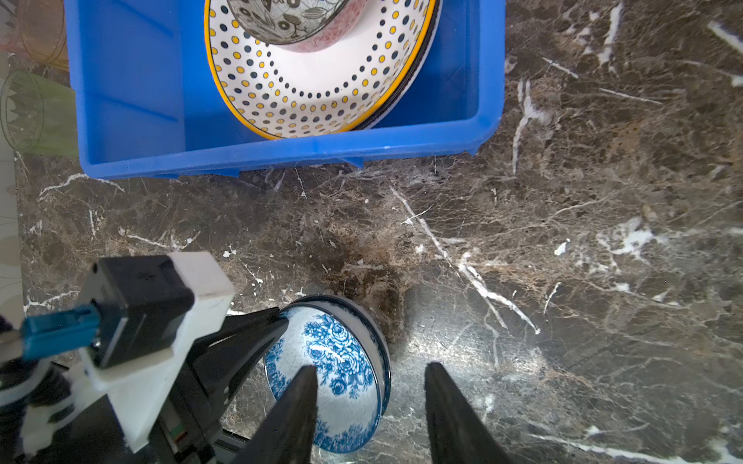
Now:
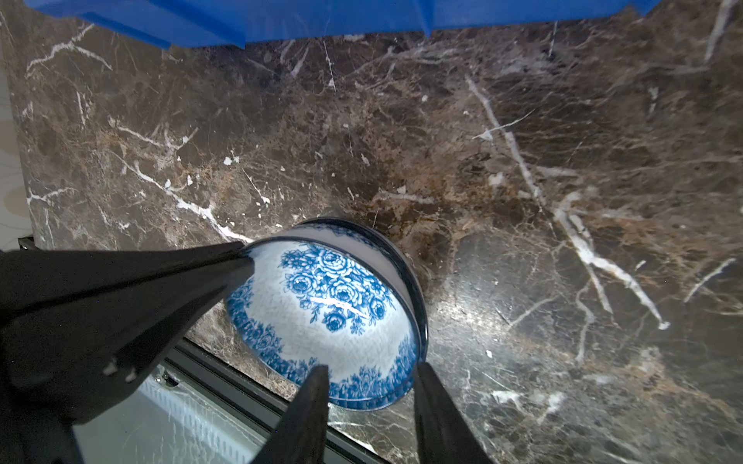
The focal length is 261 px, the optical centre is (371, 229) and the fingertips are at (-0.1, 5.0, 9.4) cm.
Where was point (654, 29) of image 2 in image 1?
[485, 158]
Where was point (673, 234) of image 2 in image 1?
[526, 272]
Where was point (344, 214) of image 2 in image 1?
[321, 284]
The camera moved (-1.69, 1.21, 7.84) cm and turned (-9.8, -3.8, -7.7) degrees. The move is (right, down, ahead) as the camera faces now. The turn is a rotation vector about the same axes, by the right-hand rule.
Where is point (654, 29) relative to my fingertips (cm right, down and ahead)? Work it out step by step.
Match in image 1: (485, 158)
Lens distortion: small
Corrected for the turn = (485, 158) rotated by (9.8, 3.8, 7.7) degrees = (527, 123)
Disparity in x = 527 - 654 = -127 px
Pixels from centre = 527 - 371 = 156 px
Depth = (focal length * move right - pixels from centre * move ahead) / disparity = (261 * (-1.69) - 156 * 7.84) / (-127) = (-441.09 - 1223.04) / (-127) = -1664.13 / (-127) = 13.1 cm
Right of the camera: about 14.3 cm
Down from the camera: about -9.5 cm
From the fingertips = (right, down, depth) - fingertips = (14.3, -9.5, 13.1) - (-0.1, 5.0, 9.4) = (14.4, -14.5, 3.7) cm
Between the fingers? no
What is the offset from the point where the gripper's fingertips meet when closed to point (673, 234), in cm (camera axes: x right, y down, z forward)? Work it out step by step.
Match in image 1: (526, 272)
Lens distortion: small
Corrected for the turn = (526, 272) rotated by (9.8, 3.8, 7.7) degrees = (542, 250)
Disparity in x = 542 - 673 = -131 px
Pixels from centre = 542 - 371 = 171 px
Depth = (focal length * move right - pixels from centre * move ahead) / disparity = (261 * (-1.69) - 171 * 7.84) / (-131) = (-441.09 - 1340.64) / (-131) = -1781.73 / (-131) = 13.6 cm
Right of the camera = (x - centre x) * depth / focal length = (673 - 371) * 13.6 / 261 = 15.7 cm
Down from the camera = (y - centre y) * depth / focal length = (234 - 229) * 13.6 / 261 = 0.3 cm
From the fingertips = (right, down, depth) - fingertips = (15.7, 0.3, 13.6) - (-0.1, 5.0, 9.4) = (15.8, -4.7, 4.2) cm
Between the fingers? no
